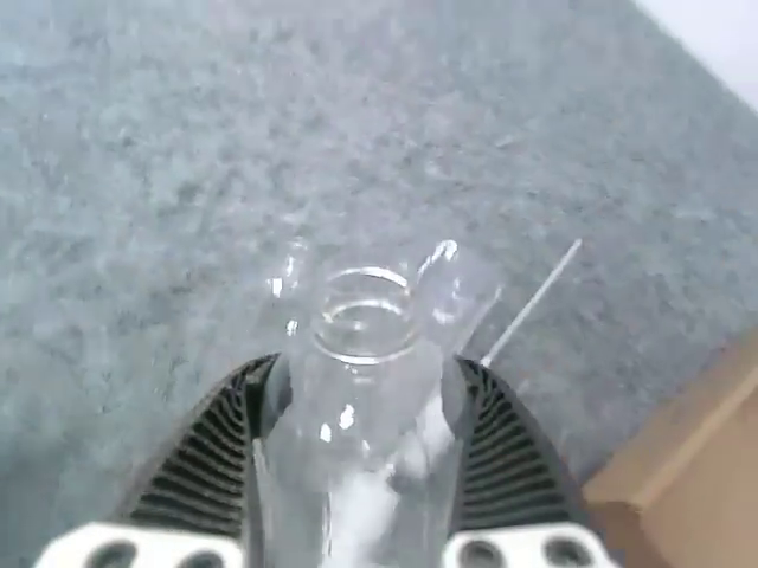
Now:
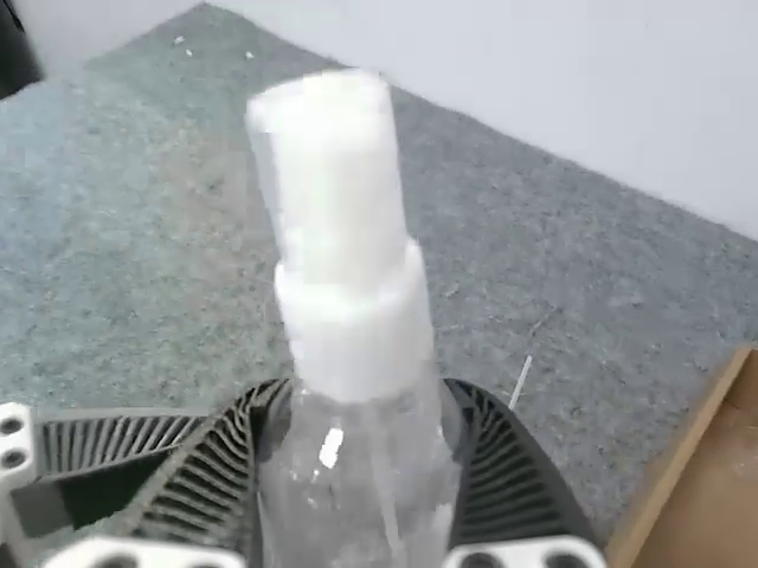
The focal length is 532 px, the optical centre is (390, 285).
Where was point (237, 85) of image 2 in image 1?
out of view
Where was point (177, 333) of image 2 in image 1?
[156, 82]
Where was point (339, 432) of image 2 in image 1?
moved
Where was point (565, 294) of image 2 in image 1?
[630, 186]
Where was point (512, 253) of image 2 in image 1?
[583, 122]
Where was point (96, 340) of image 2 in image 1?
[51, 59]
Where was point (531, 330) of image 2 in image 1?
[581, 214]
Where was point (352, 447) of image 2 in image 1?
moved
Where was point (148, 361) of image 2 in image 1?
[113, 105]
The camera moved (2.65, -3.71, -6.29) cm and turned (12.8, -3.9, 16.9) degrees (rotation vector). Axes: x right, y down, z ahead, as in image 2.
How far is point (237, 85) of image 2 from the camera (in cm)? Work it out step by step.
In image 1: out of view, so can't triangulate
Depth by eye: about 56.6 cm
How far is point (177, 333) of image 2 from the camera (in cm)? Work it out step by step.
In image 1: (156, 82)
Lens distortion: small
Without the rotation = (156, 82) rotated by (-12.8, 3.9, -16.9) degrees = (178, 276)
Parallax in y = 276 - 333 = -57 px
Pixels from centre = 276 - 285 = -9 px
Depth = (focal length * move down - pixels from centre * move ahead) / parallax = (532 * (-3.71) - (-9) * (-6.29)) / (-57) = (-1973.72 - 56.61) / (-57) = -2030.33 / (-57) = 35.6 cm
